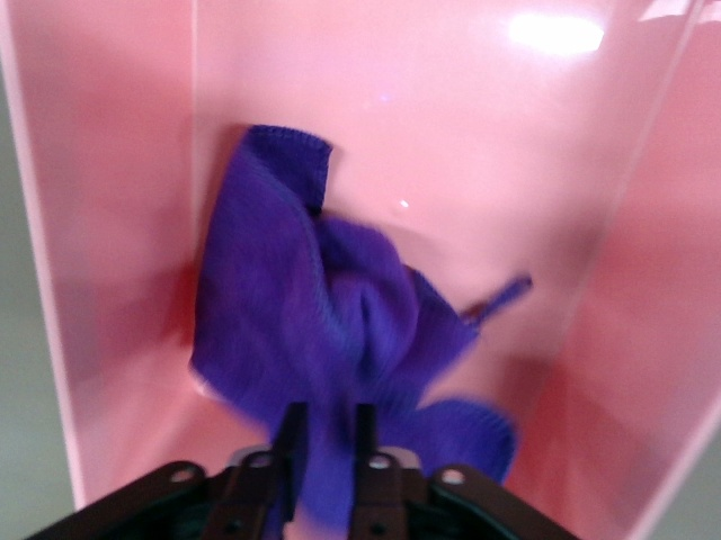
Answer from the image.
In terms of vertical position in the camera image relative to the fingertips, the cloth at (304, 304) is further up.
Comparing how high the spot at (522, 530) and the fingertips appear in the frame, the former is lower.
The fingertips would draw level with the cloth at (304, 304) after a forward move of 21 mm.
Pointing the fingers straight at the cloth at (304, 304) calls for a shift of 13 mm to the left and 44 mm up.
